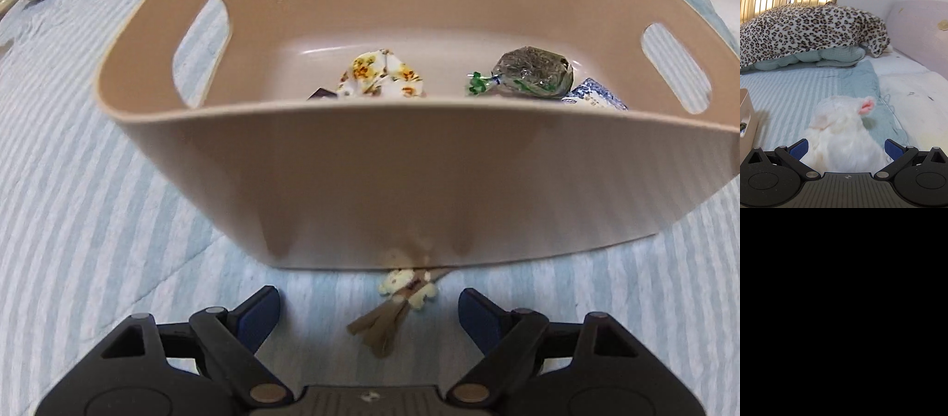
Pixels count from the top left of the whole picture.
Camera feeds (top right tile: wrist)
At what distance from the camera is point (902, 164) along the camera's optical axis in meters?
0.06

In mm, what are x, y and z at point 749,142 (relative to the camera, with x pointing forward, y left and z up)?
(218, 239, -90)

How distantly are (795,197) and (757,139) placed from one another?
316 mm

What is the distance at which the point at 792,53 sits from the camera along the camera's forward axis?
0.55 m

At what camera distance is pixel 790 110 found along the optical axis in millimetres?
363

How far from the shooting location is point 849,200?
0.125 ft

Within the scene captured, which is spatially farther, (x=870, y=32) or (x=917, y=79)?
(x=870, y=32)

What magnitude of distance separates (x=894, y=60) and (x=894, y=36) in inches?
20.26

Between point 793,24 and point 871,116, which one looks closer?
point 871,116

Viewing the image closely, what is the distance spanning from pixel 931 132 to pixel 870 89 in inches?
11.19

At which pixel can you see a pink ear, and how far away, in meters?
(867, 108), 0.243 meters

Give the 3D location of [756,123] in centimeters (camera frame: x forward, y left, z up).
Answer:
(27.9, 25.9, -5.3)

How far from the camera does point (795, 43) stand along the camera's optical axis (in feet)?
1.70

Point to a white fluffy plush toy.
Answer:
(842, 128)

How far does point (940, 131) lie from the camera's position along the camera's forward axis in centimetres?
24.1

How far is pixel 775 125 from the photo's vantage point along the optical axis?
1.000 feet

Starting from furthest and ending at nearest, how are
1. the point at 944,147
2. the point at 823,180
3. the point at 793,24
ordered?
the point at 793,24 → the point at 944,147 → the point at 823,180

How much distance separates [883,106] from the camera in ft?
1.34

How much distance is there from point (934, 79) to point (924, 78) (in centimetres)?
6.8

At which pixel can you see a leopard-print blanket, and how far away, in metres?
(800, 30), 0.487 metres
